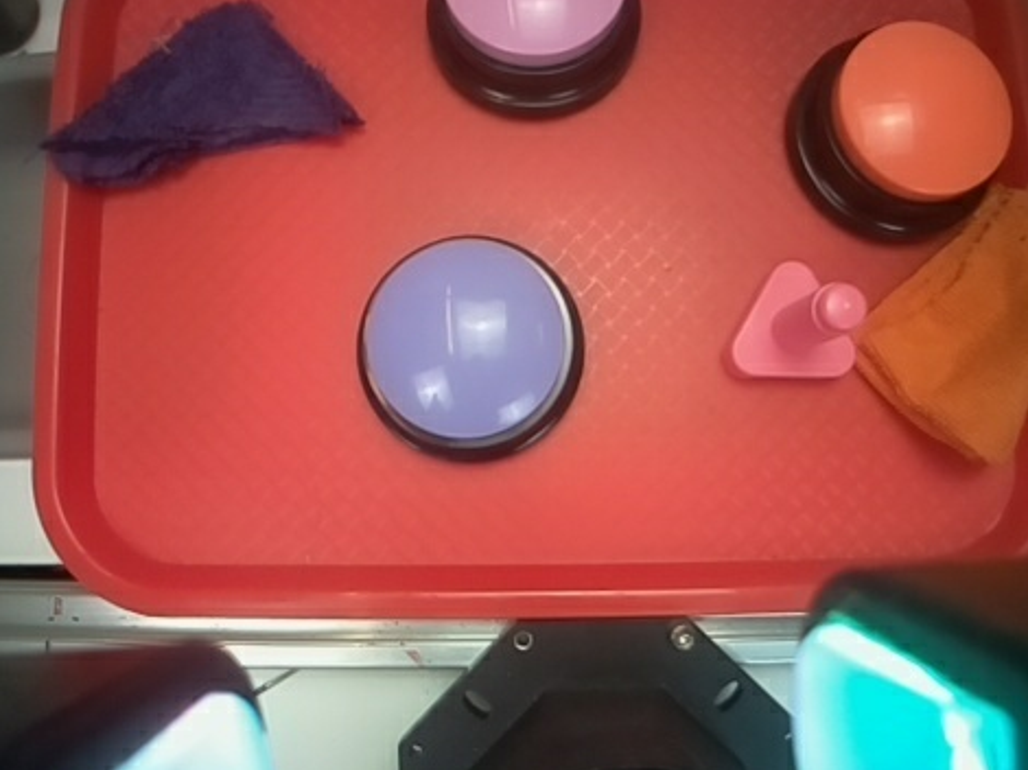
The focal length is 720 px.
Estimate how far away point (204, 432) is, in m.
0.284
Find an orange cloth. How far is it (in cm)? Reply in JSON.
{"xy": [1026, 320], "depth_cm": 27.0}
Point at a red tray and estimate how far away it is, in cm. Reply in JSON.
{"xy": [536, 580], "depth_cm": 27.5}
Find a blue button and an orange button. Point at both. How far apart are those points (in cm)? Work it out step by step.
Blue button: pixel (466, 344), depth ≈ 25.4 cm
Orange button: pixel (924, 108), depth ≈ 26.2 cm
Difference across the image ≈ 19.2 cm
Depth difference = 26.2 - 25.4 = 0.8 cm
Total distance = sqrt(difference across the image^2 + depth difference^2) = sqrt(19.2^2 + 0.8^2) = 19.2 cm
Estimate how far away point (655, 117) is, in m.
0.296
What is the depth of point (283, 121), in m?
0.286
